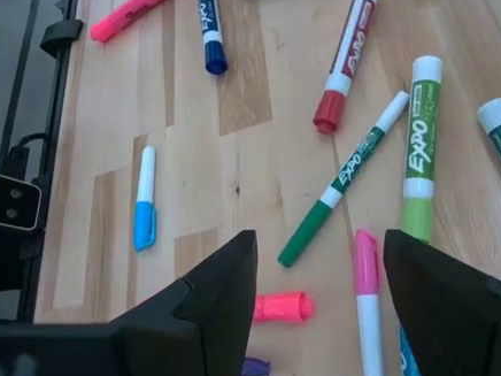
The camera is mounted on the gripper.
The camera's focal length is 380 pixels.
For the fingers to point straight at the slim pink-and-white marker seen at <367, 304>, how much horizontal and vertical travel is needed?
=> Aligning the claw with the slim pink-and-white marker seen at <367, 304> in the gripper's frame takes 3.4 centimetres right and 8.0 centimetres down.
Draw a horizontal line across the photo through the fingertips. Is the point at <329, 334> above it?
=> No.
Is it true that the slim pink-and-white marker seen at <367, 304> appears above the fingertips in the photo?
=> No.
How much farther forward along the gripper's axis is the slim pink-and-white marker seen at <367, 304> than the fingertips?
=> Ignoring sideways offset, the slim pink-and-white marker seen at <367, 304> is ahead of the fingertips along the gripper's pointing direction by 7.1 centimetres.
